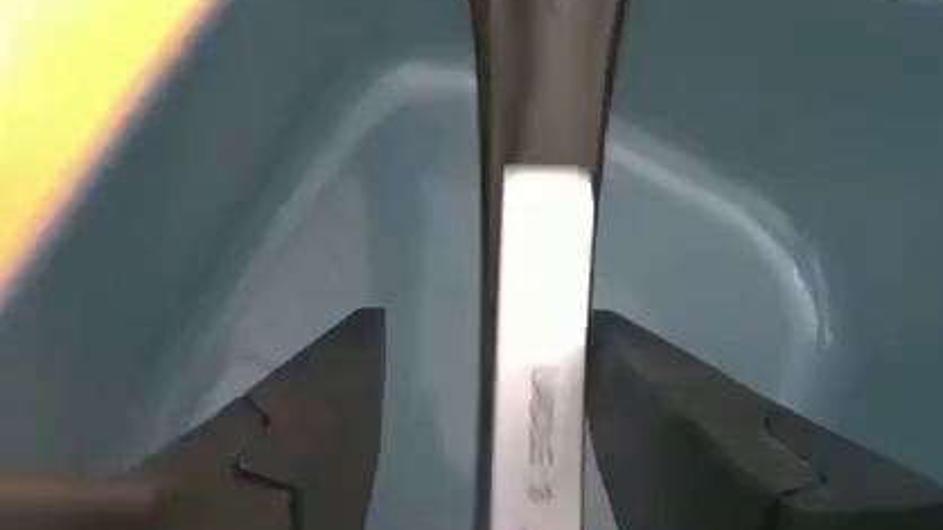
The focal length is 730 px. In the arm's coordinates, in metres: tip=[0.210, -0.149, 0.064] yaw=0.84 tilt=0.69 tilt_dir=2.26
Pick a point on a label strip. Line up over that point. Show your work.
Label strip: at (544, 393)
Spot straight below the gripper: (497, 337)
Error right in the picture: about 0.004 m
Error up in the picture: about -0.010 m
Picture right, in the arm's axes = (cos(yaw), sin(yaw)) = (cos(0.84), sin(0.84)) = (0.667, 0.745)
Picture up, in the arm's axes = (-sin(yaw), cos(yaw)) = (-0.745, 0.667)
Move = error right * picture right + error up * picture up = 0.004 * (0.667, 0.745) + (-0.010) * (-0.745, 0.667) = (0.010, -0.004) m
New position = tip + move = (0.210, -0.149) + (0.010, -0.004) = (0.220, -0.153) m
Length of the move = sqrt(0.010^2 + (-0.004)^2) = 0.011 m
Lined up already (within 0.02 m)? 0.011 < 0.02, so yes
